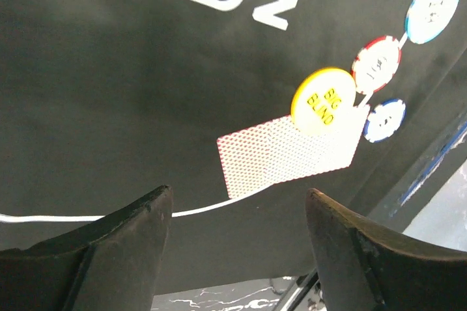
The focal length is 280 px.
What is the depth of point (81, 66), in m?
0.14
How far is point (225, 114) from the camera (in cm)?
18.2
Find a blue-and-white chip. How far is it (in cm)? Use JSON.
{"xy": [385, 117], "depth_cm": 23.7}
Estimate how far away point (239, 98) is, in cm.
17.8
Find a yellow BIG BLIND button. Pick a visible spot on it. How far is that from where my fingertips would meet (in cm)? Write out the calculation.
Where the fingertips would meet: pixel (237, 192), depth ≈ 14.9 cm
Yellow BIG BLIND button: pixel (326, 91), depth ≈ 19.4 cm
Ahead = object depth - fingertip depth = 19.4 - 14.9 = 4.5 cm
Right of the fingertips ≈ 6.1 cm
Down from the fingertips ≈ -6.4 cm
Distance = √(ahead² + right² + down²) = √(4.5² + 6.1² + (-6.4)²) = 9.9 cm
